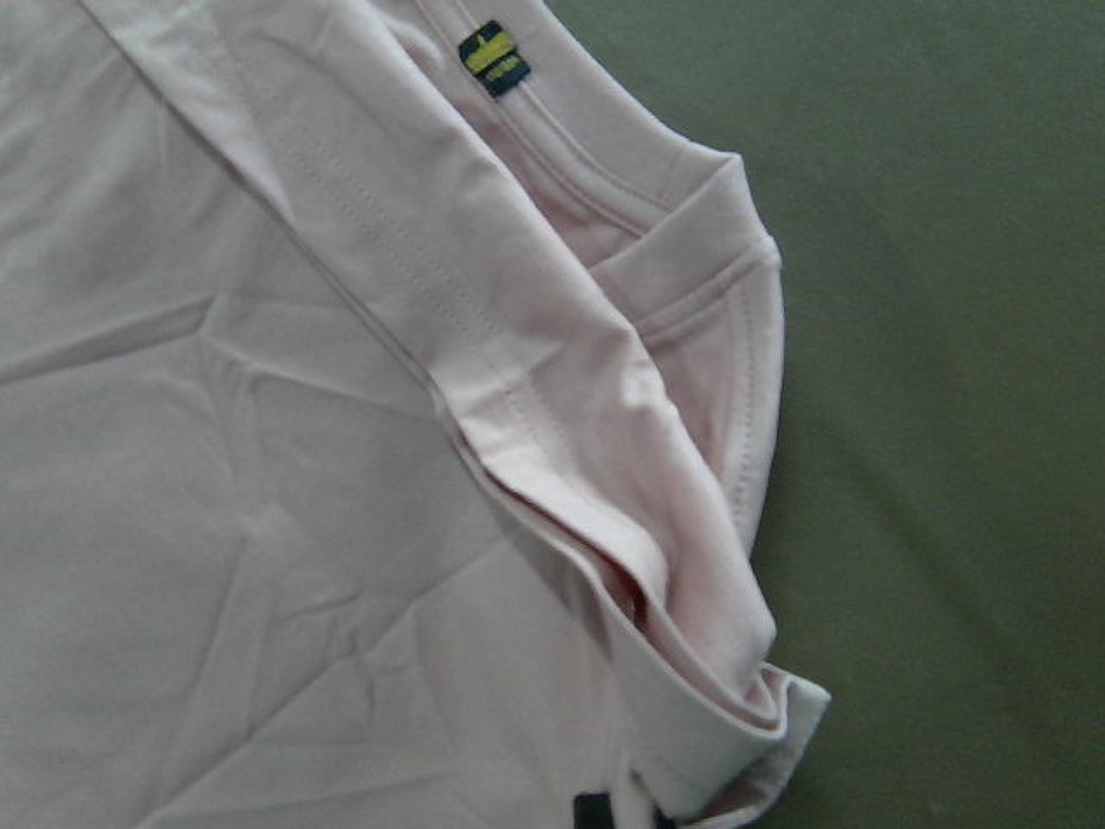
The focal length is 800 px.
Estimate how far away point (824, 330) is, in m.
0.189
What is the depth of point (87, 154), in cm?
20.1
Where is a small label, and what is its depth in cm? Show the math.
Pixel: (496, 57)
Endpoints: (473, 32), (517, 85)
Size in the image = √((517 − 473)² + (85 − 32)²) = 69 px
Real size ≈ 1.7 cm
Distance from the camera = focal length × real size ÷ size in the image = 800 × 1.7 ÷ 69 = 19.7 cm
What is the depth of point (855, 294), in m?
0.188
